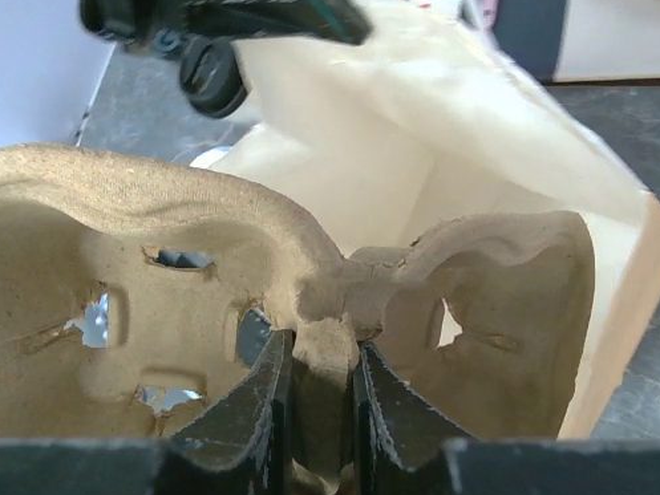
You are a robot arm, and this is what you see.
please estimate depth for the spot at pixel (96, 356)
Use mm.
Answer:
156 mm
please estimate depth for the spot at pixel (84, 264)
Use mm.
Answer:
148 mm
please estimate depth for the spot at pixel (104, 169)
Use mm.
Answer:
110 mm
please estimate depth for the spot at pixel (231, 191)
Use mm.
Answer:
113 mm
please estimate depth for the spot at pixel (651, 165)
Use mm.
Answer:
384 mm
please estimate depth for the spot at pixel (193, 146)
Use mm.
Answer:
638 mm
